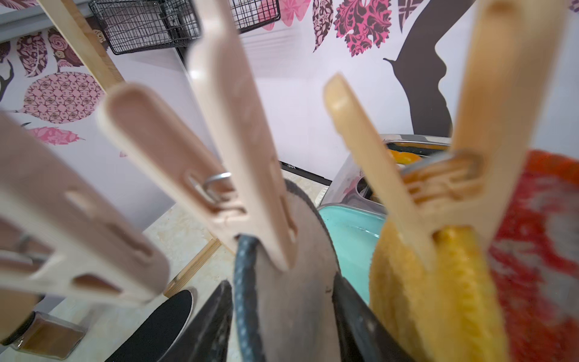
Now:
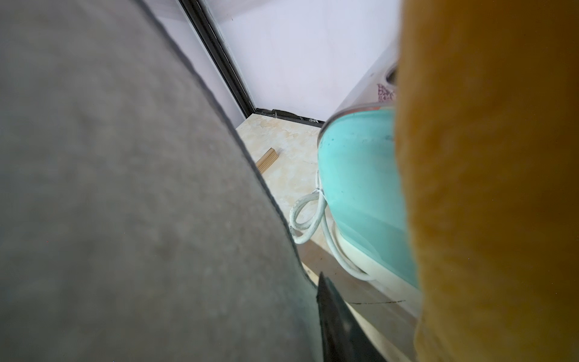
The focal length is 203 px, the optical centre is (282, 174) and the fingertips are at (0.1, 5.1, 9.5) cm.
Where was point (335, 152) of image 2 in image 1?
[331, 227]
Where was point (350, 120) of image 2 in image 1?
[338, 210]
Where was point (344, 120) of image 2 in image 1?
[334, 209]
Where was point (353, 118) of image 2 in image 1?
[339, 209]
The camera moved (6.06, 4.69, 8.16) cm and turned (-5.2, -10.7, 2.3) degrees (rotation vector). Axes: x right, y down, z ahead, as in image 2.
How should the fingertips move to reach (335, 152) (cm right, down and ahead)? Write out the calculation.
Match in image 1: (331, 227)
Lens distortion: small, but non-square pixels can throw off triangulation
Depth ≈ 13.9 cm
Right of the camera = (x − centre x) × depth ÷ focal length = (335 − 282) × 13.9 ÷ 203 = 3.6 cm
Down from the camera = (y − centre y) × depth ÷ focal length = (152 − 174) × 13.9 ÷ 203 = -1.5 cm
From the fingertips = (right, down, depth) − fingertips = (3.6, -1.5, 13.9) − (0.1, 5.1, 9.5) = (3.5, -6.6, 4.4) cm
Between the fingers? no
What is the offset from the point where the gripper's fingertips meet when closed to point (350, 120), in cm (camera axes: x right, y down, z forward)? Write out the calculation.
Match in image 1: (338, 210)
Lens distortion: small, but non-square pixels can throw off triangulation
Depth ≈ 12.5 cm
Right of the camera ≈ 4.2 cm
Down from the camera ≈ -3.1 cm
From the fingertips = (right, down, depth) − fingertips = (4.2, -3.1, 12.5) − (0.1, 5.1, 9.5) = (4.1, -8.2, 3.0) cm
Between the fingers? no
